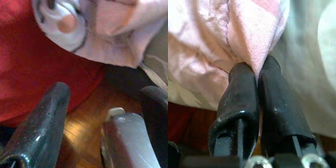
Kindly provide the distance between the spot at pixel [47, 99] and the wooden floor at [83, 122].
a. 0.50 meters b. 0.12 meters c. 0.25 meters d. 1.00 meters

a.

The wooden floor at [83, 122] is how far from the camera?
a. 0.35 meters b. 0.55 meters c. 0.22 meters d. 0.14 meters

b.

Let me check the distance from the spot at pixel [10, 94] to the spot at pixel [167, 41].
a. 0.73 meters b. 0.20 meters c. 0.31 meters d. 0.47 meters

c.

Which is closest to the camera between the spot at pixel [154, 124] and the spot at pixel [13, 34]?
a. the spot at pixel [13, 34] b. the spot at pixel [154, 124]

b.

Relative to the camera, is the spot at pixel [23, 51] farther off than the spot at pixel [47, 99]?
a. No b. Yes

b.

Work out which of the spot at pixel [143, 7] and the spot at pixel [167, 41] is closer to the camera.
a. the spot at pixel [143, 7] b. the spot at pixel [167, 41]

a.

